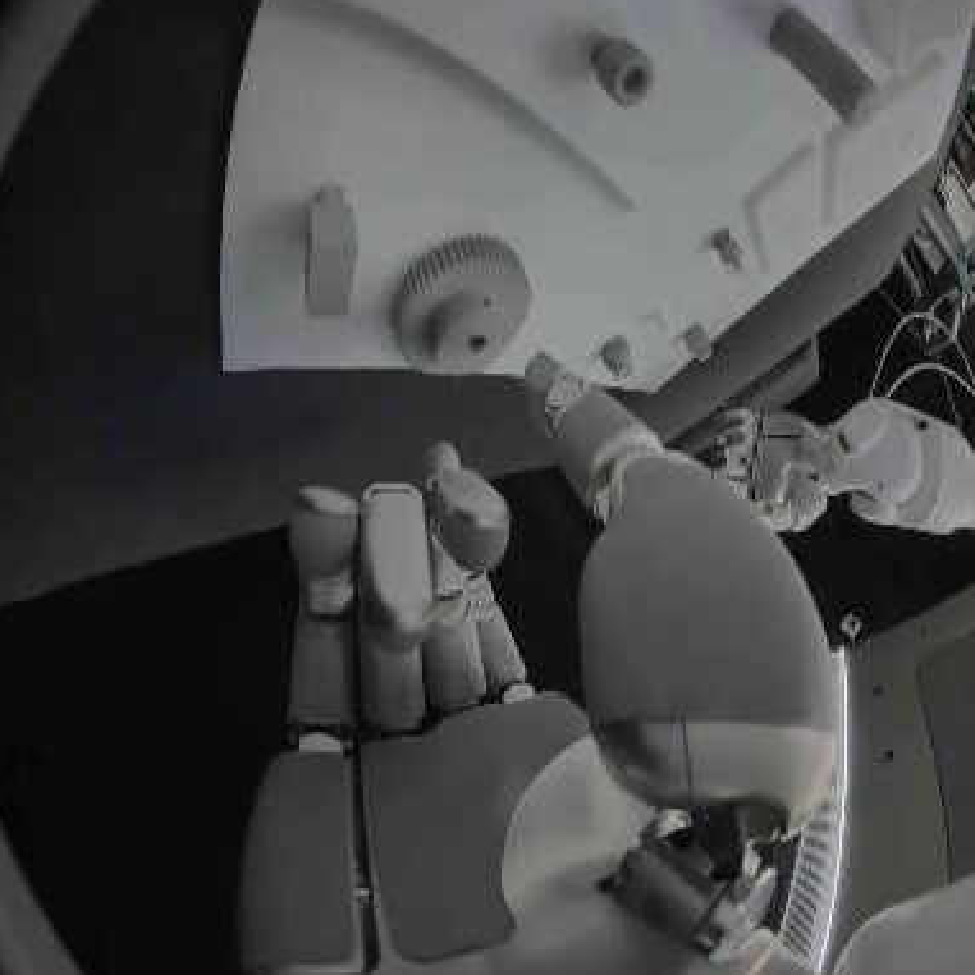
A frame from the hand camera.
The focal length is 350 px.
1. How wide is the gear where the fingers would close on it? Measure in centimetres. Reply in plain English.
The width across the gear works out to 5.8 cm.
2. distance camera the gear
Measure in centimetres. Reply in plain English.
Seen from the camera, the gear lies at a depth of 12.4 cm.
